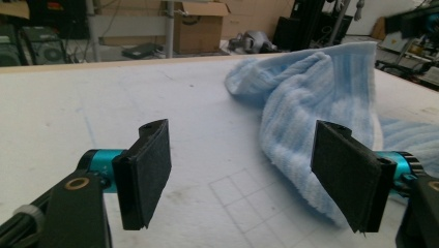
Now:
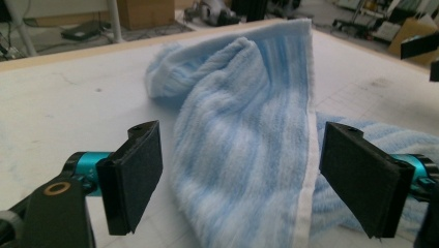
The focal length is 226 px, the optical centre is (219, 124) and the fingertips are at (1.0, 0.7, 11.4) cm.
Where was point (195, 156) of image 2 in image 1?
[285, 128]
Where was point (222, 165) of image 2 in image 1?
[306, 136]
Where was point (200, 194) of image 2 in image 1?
[289, 154]
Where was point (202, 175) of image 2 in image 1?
[290, 142]
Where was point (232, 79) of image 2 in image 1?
[311, 80]
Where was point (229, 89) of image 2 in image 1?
[308, 87]
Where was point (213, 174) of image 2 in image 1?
[299, 141]
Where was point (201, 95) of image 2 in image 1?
[287, 89]
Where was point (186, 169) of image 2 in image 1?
[277, 138]
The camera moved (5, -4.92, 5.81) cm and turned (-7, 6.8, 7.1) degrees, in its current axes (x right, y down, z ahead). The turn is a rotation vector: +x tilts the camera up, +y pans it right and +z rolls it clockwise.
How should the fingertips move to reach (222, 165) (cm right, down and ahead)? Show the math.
Same point in image 1: (306, 136)
Lens distortion: small
Without the rotation = (306, 136) rotated by (7, -6.8, -7.1) degrees = (276, 100)
Parallax in y = 100 - 165 = -65 px
Pixels from centre = 100 - 124 = -24 px
Depth = (focal length * move down - pixels from centre * move ahead) / parallax = (226 * (-4.92) - (-24) * 5.81) / (-65) = (-1111.92 - (-139.44)) / (-65) = -972.48 / (-65) = 15.0 cm
Right of the camera = (x - centre x) * depth / focal length = (222 - 219) * 15.0 / 226 = 0.2 cm
Down from the camera = (y - centre y) * depth / focal length = (165 - 124) * 15.0 / 226 = 2.7 cm
From the fingertips = (right, down, depth) - fingertips = (0.2, 2.7, 15.0) - (1.0, 0.7, 11.4) = (-0.8, 2.0, 3.6) cm
Between the fingers? no
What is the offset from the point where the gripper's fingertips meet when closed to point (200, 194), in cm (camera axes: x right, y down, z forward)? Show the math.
Same point in image 1: (289, 154)
Lens distortion: small
Without the rotation = (289, 154) rotated by (7, -6.8, -7.1) degrees = (262, 119)
Parallax in y = 119 - 194 = -75 px
Pixels from centre = 119 - 124 = -5 px
Depth = (focal length * move down - pixels from centre * move ahead) / parallax = (226 * (-4.92) - (-5) * 5.81) / (-75) = (-1111.92 - (-29.05)) / (-75) = -1082.87 / (-75) = 14.4 cm
Right of the camera = (x - centre x) * depth / focal length = (200 - 219) * 14.4 / 226 = -1.2 cm
Down from the camera = (y - centre y) * depth / focal length = (194 - 124) * 14.4 / 226 = 4.5 cm
From the fingertips = (right, down, depth) - fingertips = (-1.2, 4.5, 14.4) - (1.0, 0.7, 11.4) = (-2.2, 3.8, 3.0) cm
Between the fingers? no
